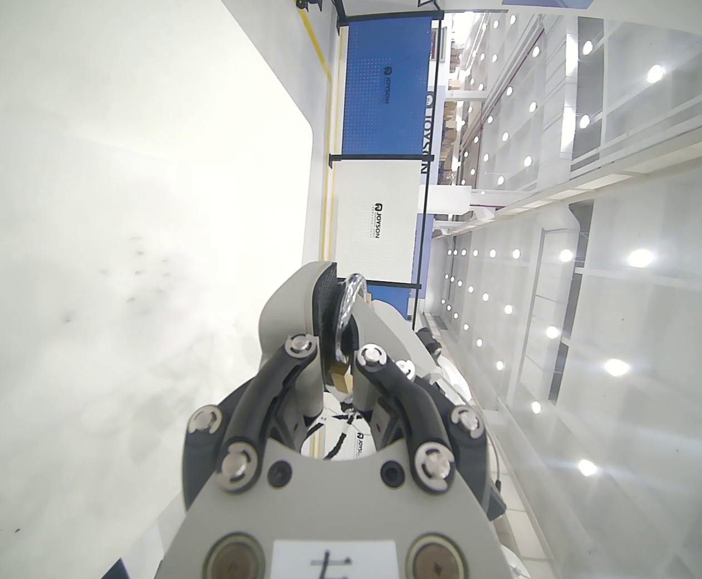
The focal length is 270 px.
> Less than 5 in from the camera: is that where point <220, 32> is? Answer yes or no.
no
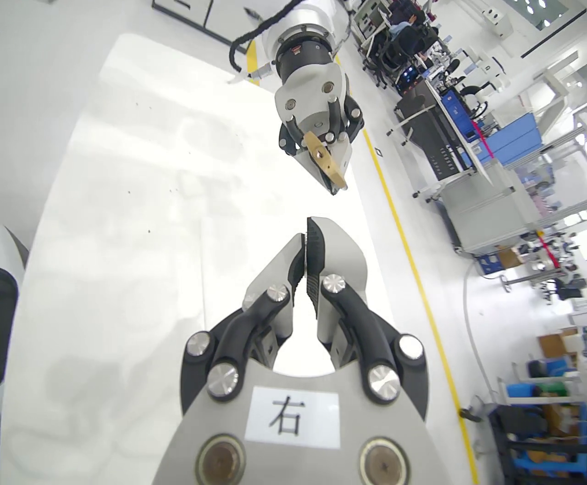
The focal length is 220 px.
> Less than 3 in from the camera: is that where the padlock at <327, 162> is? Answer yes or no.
no
